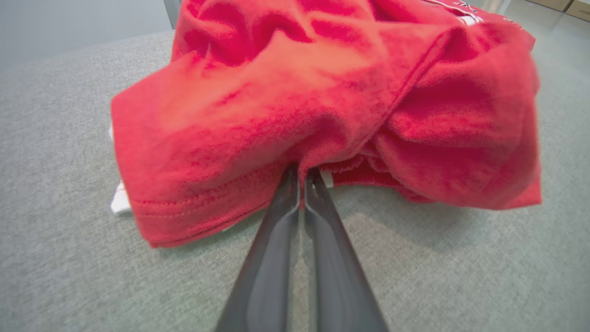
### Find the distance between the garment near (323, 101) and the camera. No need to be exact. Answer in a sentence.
In this image, the depth of the garment near (323, 101) is roughly 8 cm.

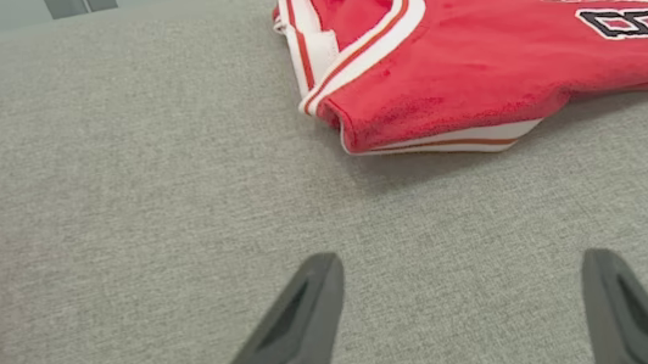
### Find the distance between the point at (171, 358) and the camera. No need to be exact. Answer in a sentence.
In this image, the depth of the point at (171, 358) is roughly 21 cm.

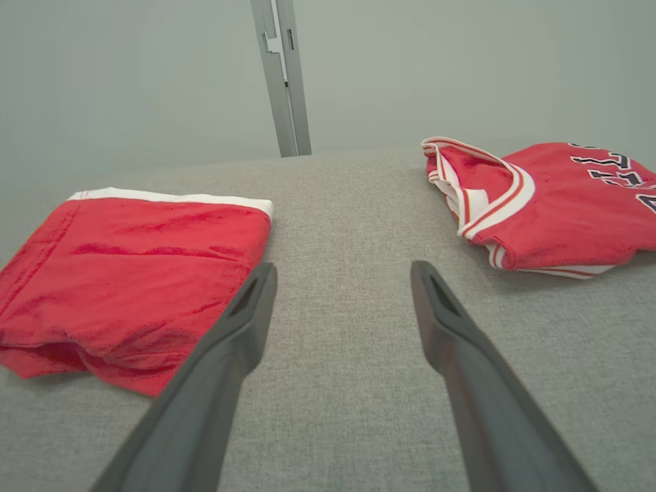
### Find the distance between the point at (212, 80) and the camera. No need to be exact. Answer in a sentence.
In this image, the depth of the point at (212, 80) is roughly 63 cm.

